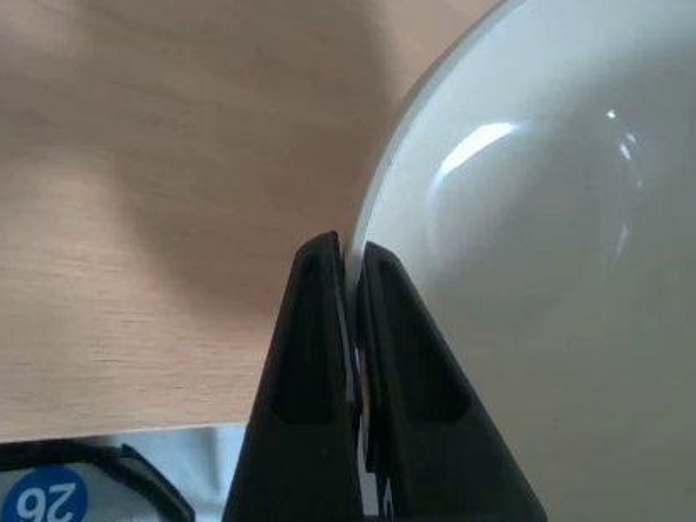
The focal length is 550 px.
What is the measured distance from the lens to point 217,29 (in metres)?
0.153

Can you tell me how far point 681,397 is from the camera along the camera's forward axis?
16.0 cm

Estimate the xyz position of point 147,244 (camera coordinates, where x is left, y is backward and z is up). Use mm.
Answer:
(50, -133, 4)

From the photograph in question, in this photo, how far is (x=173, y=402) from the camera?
135 mm

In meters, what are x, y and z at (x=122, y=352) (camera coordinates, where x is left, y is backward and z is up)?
(0.054, -0.126, -0.022)

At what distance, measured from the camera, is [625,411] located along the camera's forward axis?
0.160 meters

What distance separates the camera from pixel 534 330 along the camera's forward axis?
169 millimetres

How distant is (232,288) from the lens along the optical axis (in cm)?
15.1

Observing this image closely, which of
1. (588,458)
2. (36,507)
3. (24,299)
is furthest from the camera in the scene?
(36,507)

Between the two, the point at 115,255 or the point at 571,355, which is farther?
the point at 571,355

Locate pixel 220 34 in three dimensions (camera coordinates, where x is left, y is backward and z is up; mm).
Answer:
(36, -154, 64)

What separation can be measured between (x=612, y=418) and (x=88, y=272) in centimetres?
14.6

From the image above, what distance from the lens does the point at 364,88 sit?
0.197 m

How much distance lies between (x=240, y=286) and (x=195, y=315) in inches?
0.66

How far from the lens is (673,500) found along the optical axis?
146 mm

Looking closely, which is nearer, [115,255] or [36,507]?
[115,255]

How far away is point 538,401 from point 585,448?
0.017 m

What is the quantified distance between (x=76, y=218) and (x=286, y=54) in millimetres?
86

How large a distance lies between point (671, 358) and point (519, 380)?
4.4cm

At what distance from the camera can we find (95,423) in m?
0.121

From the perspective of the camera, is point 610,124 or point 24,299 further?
point 610,124

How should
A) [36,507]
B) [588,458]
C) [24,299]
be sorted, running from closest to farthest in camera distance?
[24,299]
[588,458]
[36,507]

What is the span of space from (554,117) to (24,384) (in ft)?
0.479
